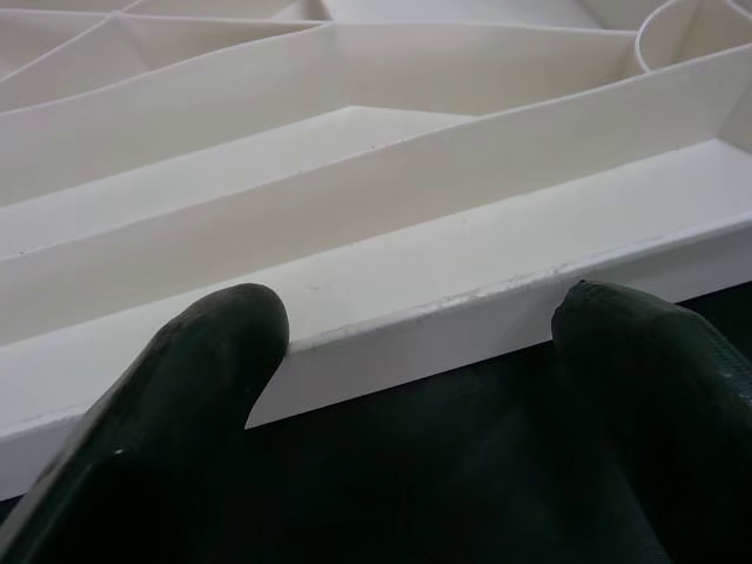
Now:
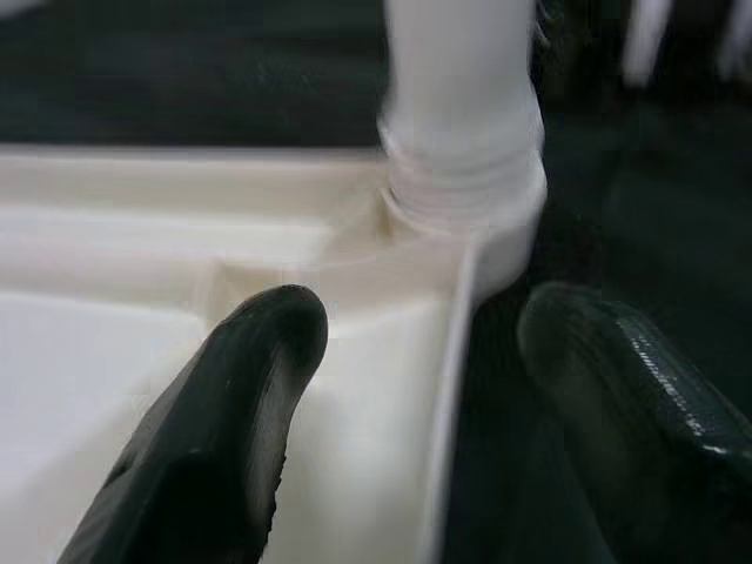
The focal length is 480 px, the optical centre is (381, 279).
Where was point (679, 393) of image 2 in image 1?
on the gripper
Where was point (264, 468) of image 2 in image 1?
on the gripper
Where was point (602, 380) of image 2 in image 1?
on the gripper
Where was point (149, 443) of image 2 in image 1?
on the gripper
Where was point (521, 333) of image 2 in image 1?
on the gripper
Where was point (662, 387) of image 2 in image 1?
on the gripper
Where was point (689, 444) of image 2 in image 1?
on the gripper
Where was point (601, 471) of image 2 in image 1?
on the gripper
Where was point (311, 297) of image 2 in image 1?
on the gripper
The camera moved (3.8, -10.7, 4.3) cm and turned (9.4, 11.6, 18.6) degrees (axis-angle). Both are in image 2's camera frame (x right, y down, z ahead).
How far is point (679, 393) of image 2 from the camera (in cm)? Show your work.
Same point in image 1: it moves with the camera, so can't triangulate
Depth ≈ 6.2 cm
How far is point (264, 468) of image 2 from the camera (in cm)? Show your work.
Same point in image 1: it moves with the camera, so can't triangulate
Depth ≈ 6.8 cm
